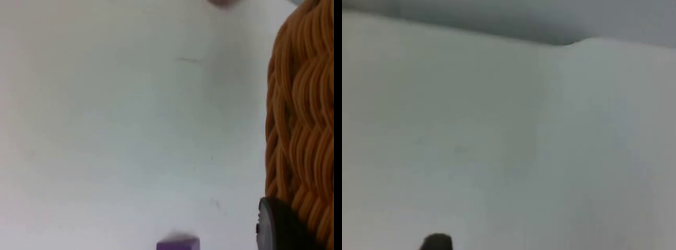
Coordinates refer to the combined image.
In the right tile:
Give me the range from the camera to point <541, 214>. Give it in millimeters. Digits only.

503

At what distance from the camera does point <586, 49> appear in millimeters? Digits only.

658

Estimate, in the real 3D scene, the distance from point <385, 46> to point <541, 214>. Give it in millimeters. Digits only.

325

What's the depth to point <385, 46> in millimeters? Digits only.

656

